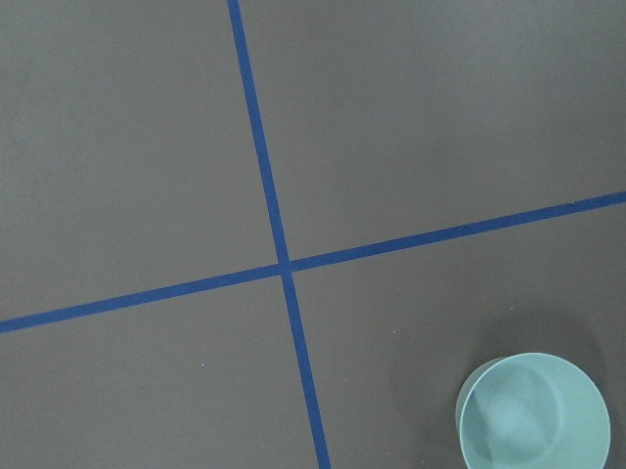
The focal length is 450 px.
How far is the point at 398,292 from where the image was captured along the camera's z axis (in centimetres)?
40.4

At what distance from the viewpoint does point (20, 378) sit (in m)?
0.39

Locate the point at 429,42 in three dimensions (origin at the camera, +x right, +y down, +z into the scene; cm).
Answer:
(10.8, -18.0, 42.1)

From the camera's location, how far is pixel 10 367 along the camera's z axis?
0.39 metres

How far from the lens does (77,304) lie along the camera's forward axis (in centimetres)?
39.7

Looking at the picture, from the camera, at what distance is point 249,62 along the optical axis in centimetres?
41.5

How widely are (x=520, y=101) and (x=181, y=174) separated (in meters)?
0.32

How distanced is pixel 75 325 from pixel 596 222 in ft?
1.55

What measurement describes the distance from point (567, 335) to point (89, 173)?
17.79 inches

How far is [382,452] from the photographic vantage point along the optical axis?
39.4 cm

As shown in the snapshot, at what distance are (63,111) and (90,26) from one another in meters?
0.08

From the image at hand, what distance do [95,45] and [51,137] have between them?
0.305 feet

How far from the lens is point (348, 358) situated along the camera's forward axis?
399 mm

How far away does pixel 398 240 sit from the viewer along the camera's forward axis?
407 millimetres

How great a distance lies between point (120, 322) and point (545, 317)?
0.38 metres

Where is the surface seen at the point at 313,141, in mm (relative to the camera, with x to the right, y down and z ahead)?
(0, -87, 412)

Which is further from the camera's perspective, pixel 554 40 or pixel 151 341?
pixel 554 40

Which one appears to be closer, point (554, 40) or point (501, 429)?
point (501, 429)

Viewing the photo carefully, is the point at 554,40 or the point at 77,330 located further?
the point at 554,40

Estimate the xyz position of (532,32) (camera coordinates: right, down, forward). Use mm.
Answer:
(206, -191, 424)

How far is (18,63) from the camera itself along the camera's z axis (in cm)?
41.0
